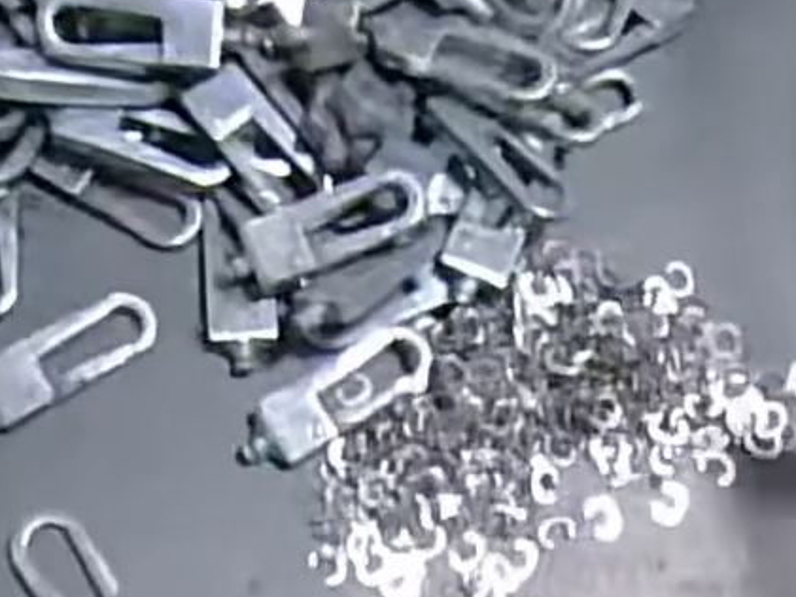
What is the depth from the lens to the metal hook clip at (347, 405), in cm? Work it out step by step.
Opposite edges: (238, 454), (429, 342)
Real size across the line of sight: about 4.6 cm
Size in pixels = sqrt((429 - 238)^2 + (454 - 342)^2) = 221 px
Focal length: about 1200 px
Distance = focal length * real size / size in pixels = 1200 * 4.6 / 221 = 25.0 cm
